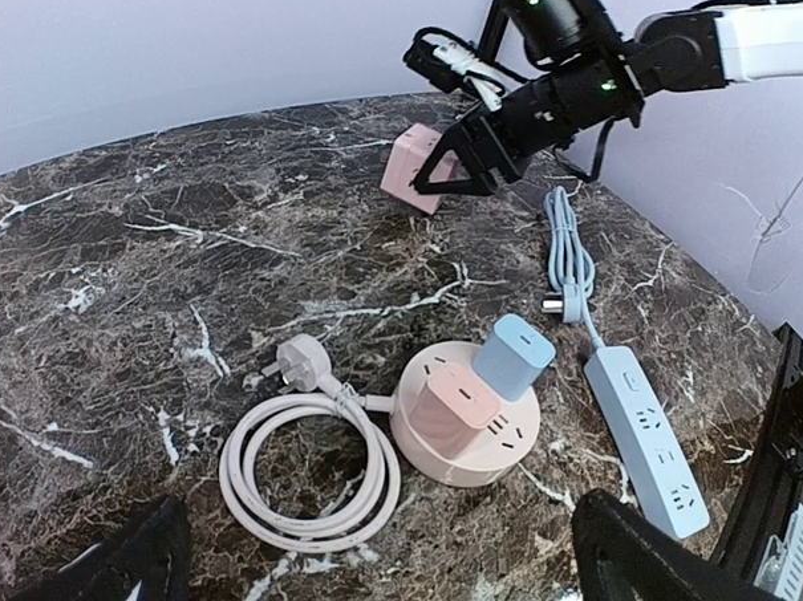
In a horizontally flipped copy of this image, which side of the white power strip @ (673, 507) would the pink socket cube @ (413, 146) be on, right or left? Right.
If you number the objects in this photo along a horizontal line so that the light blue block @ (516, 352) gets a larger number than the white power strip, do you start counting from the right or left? Right.
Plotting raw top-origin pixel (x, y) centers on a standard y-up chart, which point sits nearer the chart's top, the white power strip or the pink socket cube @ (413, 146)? The white power strip.
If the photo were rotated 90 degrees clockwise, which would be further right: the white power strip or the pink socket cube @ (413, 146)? The pink socket cube.
